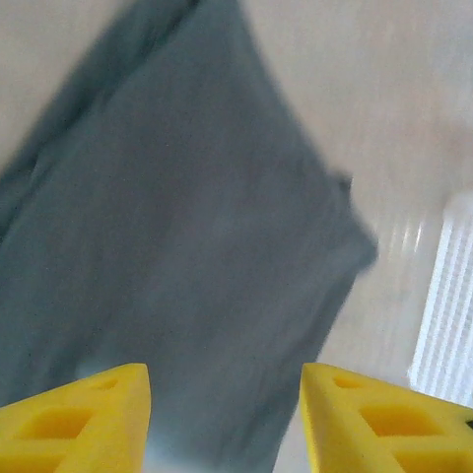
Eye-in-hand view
Ignoring left-right and up-down, how far ahead of the fingers along the gripper's axis is the fabric at <167, 229>? No need to be exact. Reply in plain English.
To be level with the fabric at <167, 229>, the gripper must still advance 138 mm.
Left/right offset of the fabric at <167, 229> with respect to the end effector? No need to be exact. Reply in plain English.
Laterally, the fabric at <167, 229> lies away from the gripper tips by 33 mm left.
